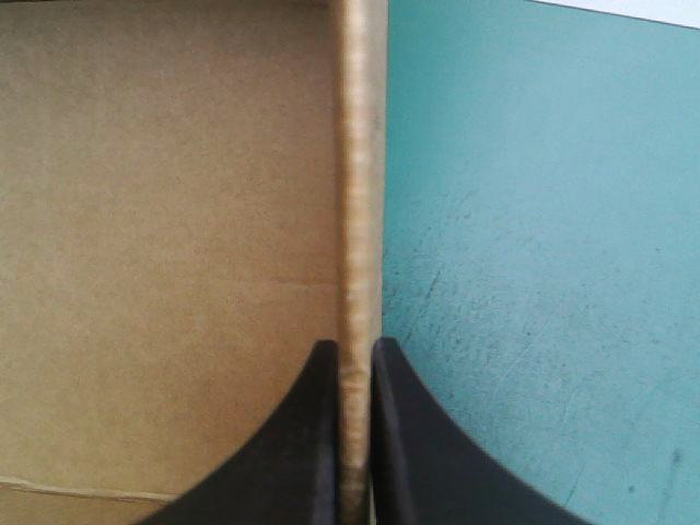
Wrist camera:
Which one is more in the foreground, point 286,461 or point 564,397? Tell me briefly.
Point 286,461, by the look of it.
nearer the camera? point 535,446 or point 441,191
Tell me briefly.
Point 535,446 is nearer the lens.
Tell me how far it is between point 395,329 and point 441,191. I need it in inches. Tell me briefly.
About 4.9 inches.
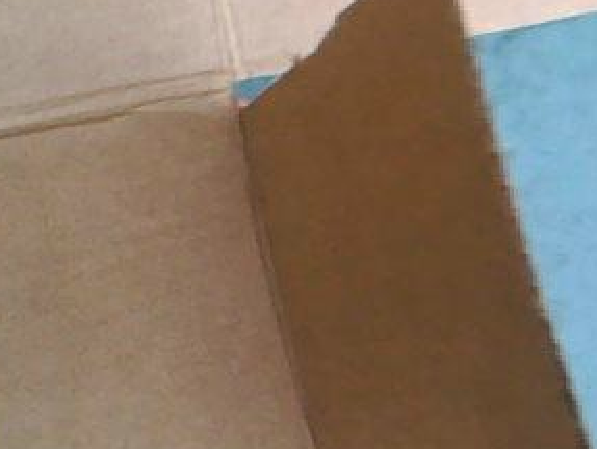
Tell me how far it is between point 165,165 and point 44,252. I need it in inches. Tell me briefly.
About 1.1 inches.
